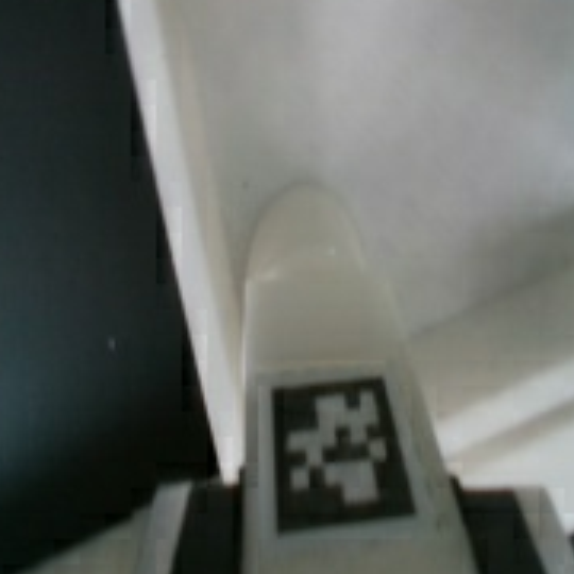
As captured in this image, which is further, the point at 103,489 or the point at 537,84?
the point at 103,489

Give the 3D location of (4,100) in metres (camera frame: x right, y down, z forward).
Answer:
(-0.070, -0.026, 0.129)

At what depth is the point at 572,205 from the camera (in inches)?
5.54

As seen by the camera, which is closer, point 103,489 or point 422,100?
point 422,100

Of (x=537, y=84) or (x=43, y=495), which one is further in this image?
(x=43, y=495)

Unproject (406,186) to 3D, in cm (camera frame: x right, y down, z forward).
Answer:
(3.3, -1.6, 13.7)

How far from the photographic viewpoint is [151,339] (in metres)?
0.147

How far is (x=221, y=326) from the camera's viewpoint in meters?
0.122

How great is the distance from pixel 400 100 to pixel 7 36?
3.86 inches

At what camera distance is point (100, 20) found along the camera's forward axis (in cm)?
12.5

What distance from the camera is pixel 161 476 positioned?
158mm

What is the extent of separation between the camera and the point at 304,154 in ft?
0.440

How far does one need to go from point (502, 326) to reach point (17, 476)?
0.468 feet

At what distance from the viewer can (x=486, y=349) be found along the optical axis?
13.5 centimetres

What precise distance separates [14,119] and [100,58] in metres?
0.024

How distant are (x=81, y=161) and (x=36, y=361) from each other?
0.037 m

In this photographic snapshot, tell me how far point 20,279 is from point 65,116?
0.097 ft

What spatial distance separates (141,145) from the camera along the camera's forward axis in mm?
133

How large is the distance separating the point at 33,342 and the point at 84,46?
0.166 feet

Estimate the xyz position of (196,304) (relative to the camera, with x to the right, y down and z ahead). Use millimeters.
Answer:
(-21, 2, 119)

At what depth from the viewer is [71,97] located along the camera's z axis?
12.9 centimetres
